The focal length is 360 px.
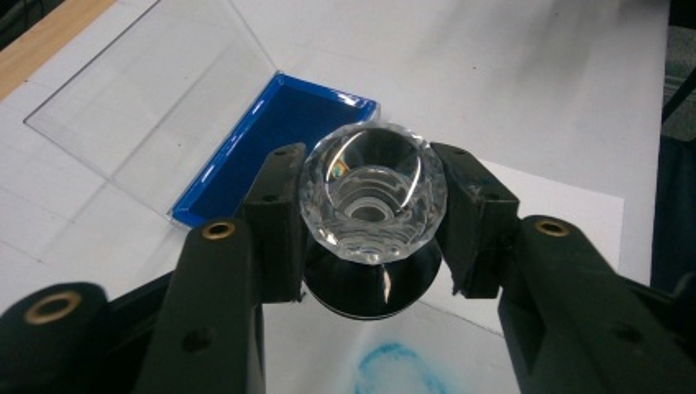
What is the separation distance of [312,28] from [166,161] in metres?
0.172

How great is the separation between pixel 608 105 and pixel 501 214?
241 millimetres

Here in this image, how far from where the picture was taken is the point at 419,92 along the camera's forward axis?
0.273 metres

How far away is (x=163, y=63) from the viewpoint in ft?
0.695

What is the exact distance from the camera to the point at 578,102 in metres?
0.256

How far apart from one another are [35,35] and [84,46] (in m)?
0.098

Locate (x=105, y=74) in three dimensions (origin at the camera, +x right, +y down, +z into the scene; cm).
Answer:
(-12.9, -6.5, 18.7)

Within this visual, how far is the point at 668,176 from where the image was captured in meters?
0.293

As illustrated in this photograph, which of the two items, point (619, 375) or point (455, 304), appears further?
point (455, 304)

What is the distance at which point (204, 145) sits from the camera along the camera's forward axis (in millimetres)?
267

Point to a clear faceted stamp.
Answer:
[373, 191]

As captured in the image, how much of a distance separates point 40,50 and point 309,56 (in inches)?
11.25

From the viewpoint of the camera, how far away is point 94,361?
5.6 centimetres

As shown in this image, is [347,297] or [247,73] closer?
[347,297]

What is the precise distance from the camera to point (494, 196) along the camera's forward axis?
0.263ft

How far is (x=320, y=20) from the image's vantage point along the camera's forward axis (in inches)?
12.80

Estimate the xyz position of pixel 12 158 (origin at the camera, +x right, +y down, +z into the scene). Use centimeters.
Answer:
(-26.3, -3.1, 27.7)
